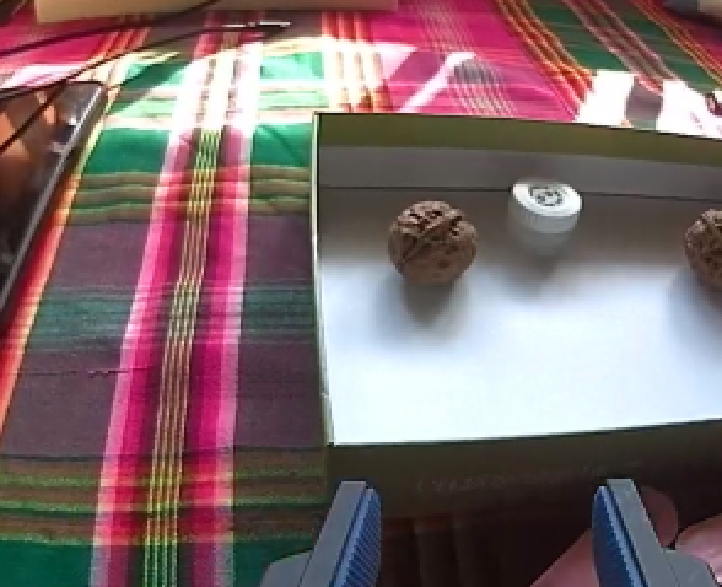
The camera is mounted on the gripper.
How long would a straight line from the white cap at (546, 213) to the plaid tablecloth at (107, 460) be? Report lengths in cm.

roughly 16.8 centimeters

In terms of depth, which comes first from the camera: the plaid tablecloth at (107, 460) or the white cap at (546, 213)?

the plaid tablecloth

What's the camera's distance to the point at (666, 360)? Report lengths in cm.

roughly 20.9 centimeters

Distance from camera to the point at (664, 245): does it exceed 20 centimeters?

yep

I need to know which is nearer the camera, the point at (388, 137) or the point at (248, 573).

the point at (248, 573)

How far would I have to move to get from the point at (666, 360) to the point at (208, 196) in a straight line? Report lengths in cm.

roughly 18.3 centimeters

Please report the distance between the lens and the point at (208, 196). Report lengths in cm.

roughly 26.0 centimeters

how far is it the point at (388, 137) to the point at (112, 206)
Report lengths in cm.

roughly 11.3 centimeters

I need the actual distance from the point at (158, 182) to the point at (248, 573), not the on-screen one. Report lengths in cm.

roughly 16.9 centimeters

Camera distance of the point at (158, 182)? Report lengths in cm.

roughly 26.7 centimeters

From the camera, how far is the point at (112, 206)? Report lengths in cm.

roughly 25.6 centimeters

